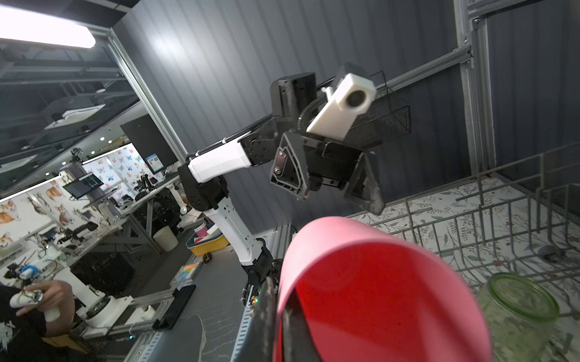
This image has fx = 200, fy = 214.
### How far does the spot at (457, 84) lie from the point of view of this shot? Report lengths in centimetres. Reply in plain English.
62.7 cm, roughly.

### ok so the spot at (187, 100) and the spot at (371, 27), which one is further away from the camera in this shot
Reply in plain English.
The spot at (187, 100) is the farther one.

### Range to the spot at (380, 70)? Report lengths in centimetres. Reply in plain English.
63.8 cm, roughly.

